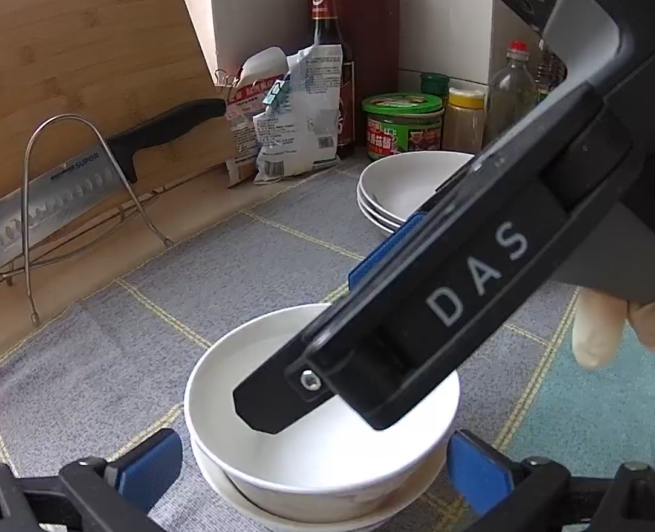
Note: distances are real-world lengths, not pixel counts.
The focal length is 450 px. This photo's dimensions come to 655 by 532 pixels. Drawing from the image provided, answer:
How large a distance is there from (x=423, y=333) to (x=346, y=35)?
556 millimetres

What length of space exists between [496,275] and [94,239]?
45.0cm

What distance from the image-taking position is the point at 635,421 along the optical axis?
0.731ft

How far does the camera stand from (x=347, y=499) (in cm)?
12.3

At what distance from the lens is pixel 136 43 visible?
0.38 metres

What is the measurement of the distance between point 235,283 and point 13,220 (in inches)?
7.60

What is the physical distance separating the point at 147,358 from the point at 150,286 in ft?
0.29

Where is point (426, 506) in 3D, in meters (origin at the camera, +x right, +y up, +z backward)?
(0.049, -0.115, -0.193)

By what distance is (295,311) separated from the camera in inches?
7.62

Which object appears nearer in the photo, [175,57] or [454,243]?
[454,243]

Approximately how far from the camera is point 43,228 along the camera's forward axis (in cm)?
31.7

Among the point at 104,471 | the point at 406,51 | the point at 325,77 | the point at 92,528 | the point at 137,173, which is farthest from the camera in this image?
the point at 406,51

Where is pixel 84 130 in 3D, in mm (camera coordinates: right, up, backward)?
(-206, 124, -337)

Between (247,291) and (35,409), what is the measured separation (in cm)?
18.1

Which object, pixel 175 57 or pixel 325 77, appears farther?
pixel 325 77

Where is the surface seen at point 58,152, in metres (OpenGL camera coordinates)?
(-0.222, 0.103, -0.320)

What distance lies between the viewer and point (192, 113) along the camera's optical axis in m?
0.40

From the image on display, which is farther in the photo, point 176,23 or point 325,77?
point 325,77

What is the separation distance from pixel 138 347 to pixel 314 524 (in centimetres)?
20.9

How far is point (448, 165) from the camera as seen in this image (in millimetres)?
460

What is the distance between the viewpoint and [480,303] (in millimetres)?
70

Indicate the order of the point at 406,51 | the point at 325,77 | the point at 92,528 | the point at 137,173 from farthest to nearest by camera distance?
the point at 406,51
the point at 325,77
the point at 137,173
the point at 92,528

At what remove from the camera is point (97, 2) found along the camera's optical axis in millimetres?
341
